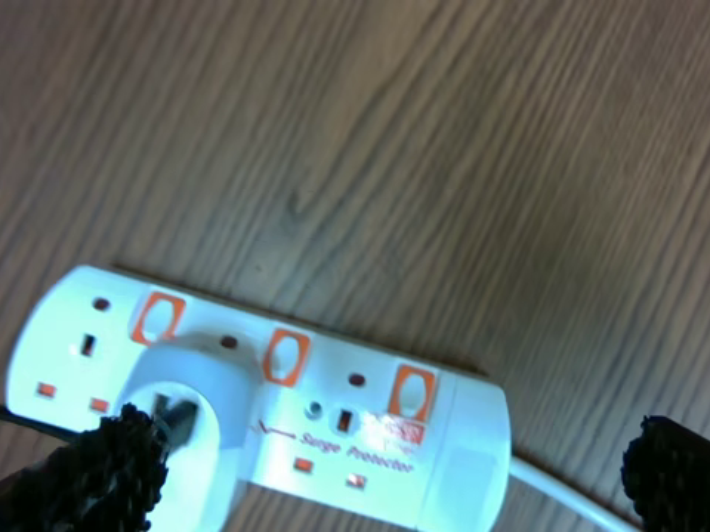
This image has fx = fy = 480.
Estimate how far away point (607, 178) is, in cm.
22.3
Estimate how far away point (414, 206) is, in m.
0.221
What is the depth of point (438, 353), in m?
0.219
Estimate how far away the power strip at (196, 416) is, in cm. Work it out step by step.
Actual span ≈ 20.6 cm
Endpoints: (10, 363), (502, 503)
Span in the image = sqrt((502 - 10)^2 + (503 - 363)^2) = 512 px
Distance from the camera = focal length * actual span / span in the image = 480 * 20.6 / 512 = 19.3 cm
